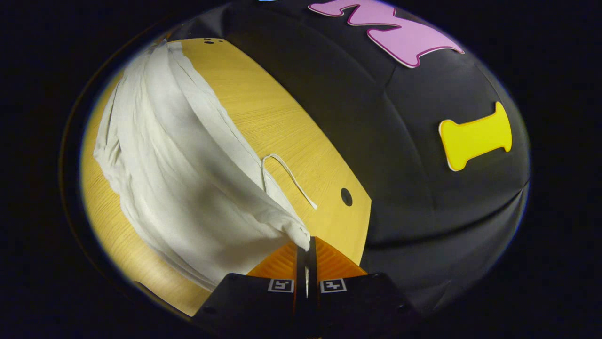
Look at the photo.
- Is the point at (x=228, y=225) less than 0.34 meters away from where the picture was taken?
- yes
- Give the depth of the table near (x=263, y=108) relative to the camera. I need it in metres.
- 0.332 meters
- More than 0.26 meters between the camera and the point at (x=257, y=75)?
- yes
